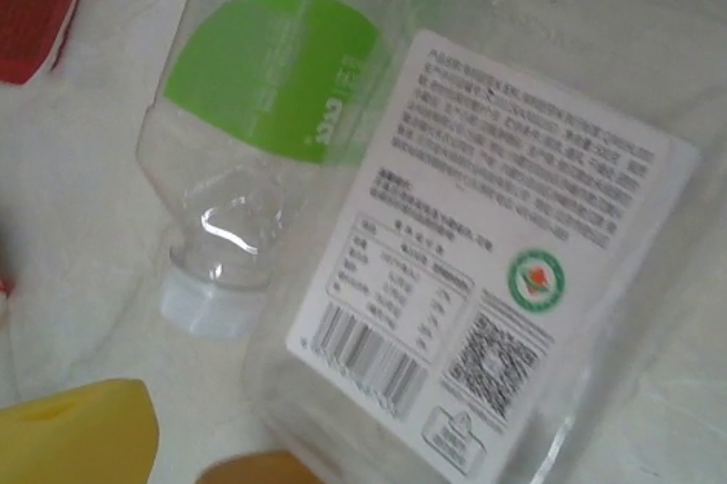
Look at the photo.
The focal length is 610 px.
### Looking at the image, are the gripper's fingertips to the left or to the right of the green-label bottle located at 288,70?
right

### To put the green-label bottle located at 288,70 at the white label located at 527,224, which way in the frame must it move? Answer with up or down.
down

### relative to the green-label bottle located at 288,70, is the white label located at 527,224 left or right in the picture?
right

